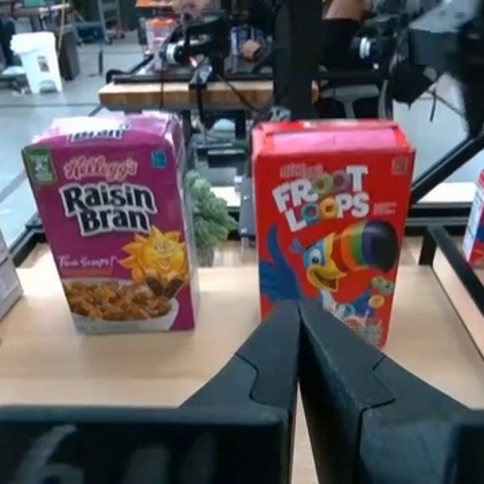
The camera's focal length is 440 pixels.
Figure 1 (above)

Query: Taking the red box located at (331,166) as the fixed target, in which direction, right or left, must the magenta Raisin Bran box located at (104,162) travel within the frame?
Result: right
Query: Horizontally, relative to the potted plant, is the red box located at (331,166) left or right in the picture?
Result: right
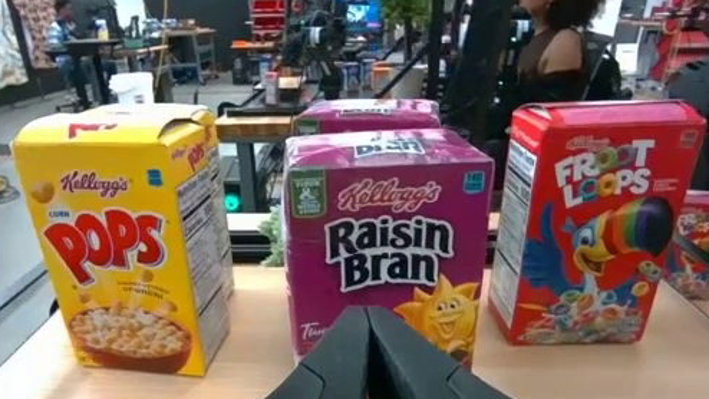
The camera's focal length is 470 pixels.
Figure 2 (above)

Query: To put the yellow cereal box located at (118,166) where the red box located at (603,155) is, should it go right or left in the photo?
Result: right
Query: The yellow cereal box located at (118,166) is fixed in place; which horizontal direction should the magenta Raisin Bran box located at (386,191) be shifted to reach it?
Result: left
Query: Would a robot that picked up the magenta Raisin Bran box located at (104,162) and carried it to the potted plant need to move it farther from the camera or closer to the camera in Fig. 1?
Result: farther
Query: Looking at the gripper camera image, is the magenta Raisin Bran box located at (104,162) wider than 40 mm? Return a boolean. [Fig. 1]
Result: true
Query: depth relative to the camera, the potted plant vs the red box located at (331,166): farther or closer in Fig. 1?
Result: farther
